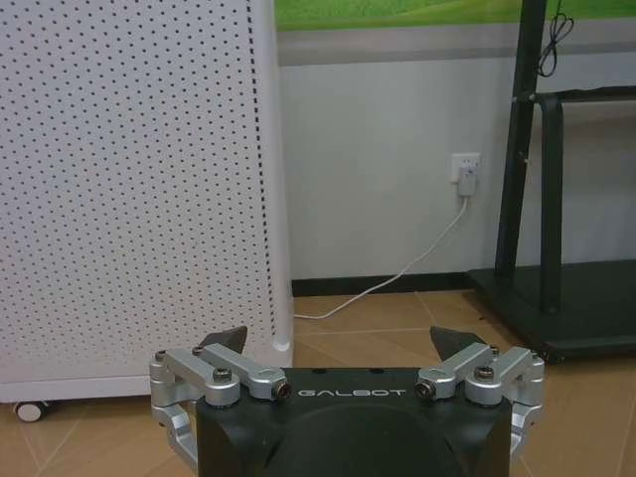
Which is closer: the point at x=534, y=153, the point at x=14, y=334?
the point at x=14, y=334
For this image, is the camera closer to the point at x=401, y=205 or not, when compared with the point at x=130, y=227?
nope
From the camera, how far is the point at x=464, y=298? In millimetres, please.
1205 mm
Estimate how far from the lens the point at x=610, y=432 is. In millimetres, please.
693 mm
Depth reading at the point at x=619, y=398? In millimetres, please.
769 mm
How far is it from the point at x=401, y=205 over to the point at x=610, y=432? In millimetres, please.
721 mm
